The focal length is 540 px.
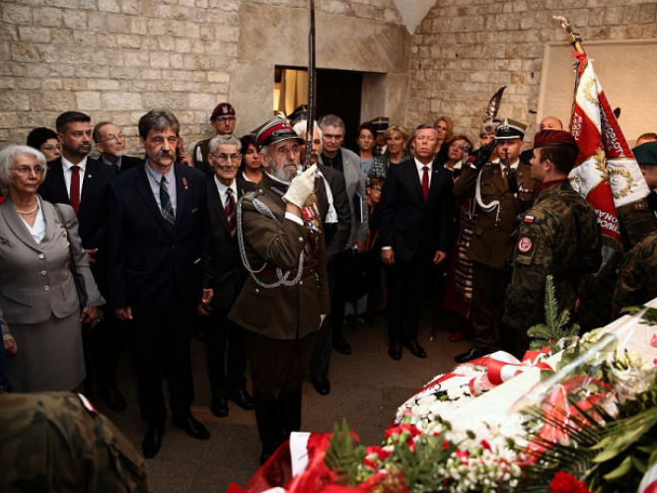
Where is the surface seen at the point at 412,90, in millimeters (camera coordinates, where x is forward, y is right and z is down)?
(8226, 1289, -2389)

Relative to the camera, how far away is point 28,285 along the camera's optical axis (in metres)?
2.79

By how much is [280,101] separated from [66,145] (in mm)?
5597

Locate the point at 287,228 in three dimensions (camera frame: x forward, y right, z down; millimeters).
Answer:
(2557, -194, -87)

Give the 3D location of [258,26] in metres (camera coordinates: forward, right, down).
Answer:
(6.58, -0.85, -2.68)

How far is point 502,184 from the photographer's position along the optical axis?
435 centimetres

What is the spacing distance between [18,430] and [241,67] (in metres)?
6.00

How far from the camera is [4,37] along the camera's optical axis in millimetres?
4996

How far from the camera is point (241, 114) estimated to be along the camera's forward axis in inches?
263

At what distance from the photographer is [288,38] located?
6.87m

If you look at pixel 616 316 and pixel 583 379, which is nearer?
pixel 583 379

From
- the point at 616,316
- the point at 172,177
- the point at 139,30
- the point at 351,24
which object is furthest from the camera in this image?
the point at 351,24

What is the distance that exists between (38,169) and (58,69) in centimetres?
305

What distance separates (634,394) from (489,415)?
346mm

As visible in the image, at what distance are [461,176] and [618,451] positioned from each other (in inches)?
138

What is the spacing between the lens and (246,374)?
4392 mm

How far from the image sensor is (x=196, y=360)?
182 inches

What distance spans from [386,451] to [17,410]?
0.83 metres

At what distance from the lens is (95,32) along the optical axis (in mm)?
5488

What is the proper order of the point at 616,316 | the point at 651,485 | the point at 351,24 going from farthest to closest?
the point at 351,24, the point at 616,316, the point at 651,485

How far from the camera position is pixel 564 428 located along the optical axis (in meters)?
1.22

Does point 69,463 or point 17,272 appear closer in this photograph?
point 69,463
